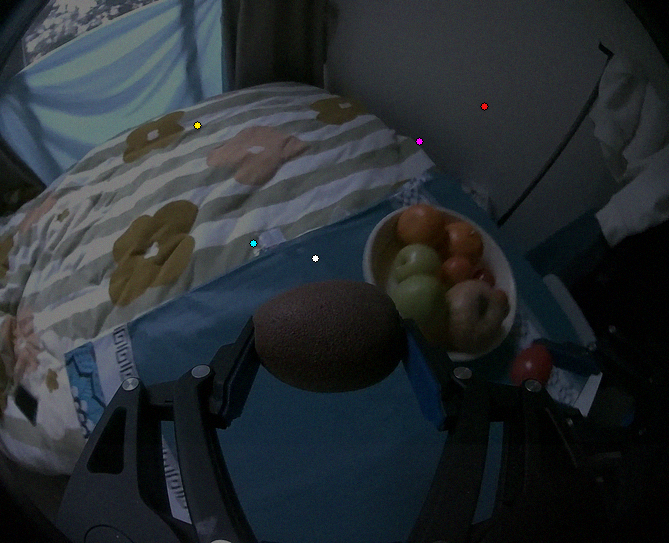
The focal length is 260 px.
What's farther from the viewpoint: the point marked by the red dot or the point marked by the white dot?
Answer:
the point marked by the red dot
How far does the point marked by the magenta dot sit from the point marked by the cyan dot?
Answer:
79.9 cm
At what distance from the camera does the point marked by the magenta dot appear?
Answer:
93.9 cm
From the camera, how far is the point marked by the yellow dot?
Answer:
74.3 cm
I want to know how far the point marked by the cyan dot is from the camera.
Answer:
51.8 cm
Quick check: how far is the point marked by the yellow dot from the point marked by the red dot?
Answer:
98.7 cm
